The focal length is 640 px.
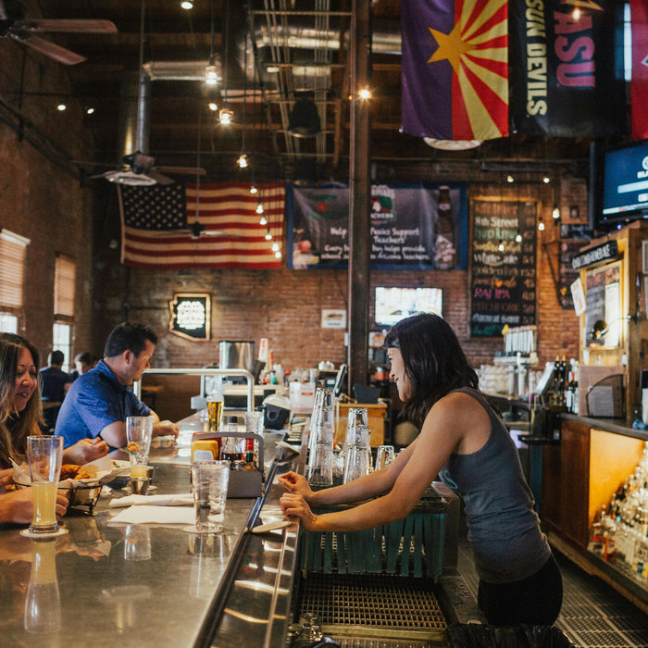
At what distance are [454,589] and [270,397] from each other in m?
2.17

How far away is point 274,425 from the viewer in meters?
3.59

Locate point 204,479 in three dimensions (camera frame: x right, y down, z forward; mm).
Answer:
(-266, 344, 1427)

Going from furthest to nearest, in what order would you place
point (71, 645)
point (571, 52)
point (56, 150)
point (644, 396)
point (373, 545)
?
point (56, 150) → point (571, 52) → point (644, 396) → point (373, 545) → point (71, 645)

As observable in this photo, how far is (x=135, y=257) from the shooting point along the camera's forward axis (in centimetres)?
1066

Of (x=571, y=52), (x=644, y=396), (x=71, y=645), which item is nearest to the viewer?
(x=71, y=645)

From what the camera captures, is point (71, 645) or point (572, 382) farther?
point (572, 382)

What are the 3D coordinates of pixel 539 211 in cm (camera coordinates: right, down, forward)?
(374, -195, 1118)

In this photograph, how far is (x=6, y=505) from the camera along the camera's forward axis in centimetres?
146

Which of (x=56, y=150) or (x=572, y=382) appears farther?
(x=56, y=150)

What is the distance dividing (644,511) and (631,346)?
1419 millimetres

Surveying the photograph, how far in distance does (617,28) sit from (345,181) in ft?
20.7

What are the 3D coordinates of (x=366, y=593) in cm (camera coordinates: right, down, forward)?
(14, 87, 206)

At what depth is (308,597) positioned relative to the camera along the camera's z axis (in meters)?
2.05

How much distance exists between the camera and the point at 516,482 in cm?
189

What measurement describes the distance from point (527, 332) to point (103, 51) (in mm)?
7024

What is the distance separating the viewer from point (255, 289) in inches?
447

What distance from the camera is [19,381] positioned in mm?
2221

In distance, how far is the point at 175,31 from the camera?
8.31 m

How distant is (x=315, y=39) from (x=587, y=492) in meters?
5.68

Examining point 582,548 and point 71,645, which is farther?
point 582,548

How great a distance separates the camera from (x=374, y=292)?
11133 millimetres

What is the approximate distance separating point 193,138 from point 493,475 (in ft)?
34.7
